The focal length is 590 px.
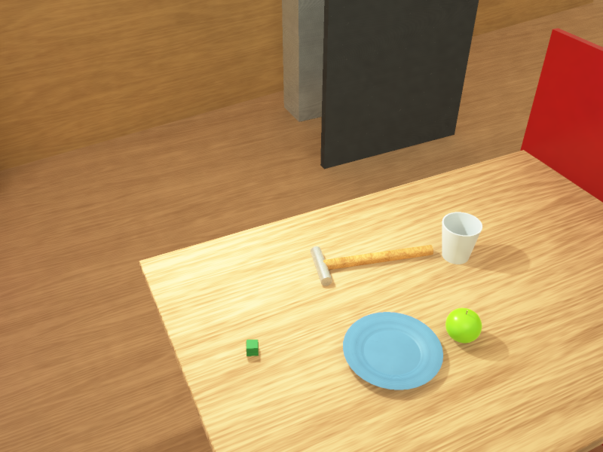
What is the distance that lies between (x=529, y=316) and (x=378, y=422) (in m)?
0.436

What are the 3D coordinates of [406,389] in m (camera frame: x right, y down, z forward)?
(0.196, 0.304, 1.096)

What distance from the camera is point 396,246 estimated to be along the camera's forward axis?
1443mm

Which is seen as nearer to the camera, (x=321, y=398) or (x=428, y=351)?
(x=321, y=398)

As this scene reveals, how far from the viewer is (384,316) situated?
124.3cm

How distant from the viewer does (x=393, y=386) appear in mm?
1103

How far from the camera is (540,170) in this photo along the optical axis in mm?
1713

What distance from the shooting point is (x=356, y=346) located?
1.182m

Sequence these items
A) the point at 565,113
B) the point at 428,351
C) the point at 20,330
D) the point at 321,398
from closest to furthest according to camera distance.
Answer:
the point at 321,398 → the point at 428,351 → the point at 565,113 → the point at 20,330

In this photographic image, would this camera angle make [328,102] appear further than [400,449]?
Yes

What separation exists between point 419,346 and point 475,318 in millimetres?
124

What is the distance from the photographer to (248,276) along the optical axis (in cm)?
135.8

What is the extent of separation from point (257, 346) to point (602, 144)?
1.053m

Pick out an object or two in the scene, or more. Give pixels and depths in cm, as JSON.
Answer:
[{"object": "cup", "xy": [457, 244], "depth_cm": 134.4}, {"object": "block", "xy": [252, 347], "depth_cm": 116.3}, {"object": "plate", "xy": [393, 350], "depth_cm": 118.2}, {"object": "hammer", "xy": [362, 259], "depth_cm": 137.3}]

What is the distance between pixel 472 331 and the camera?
116.3 centimetres

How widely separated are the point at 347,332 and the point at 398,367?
12.5 centimetres

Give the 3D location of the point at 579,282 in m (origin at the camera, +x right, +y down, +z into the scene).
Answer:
(0.634, 0.128, 1.345)

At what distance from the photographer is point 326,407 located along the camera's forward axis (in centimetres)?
108.3
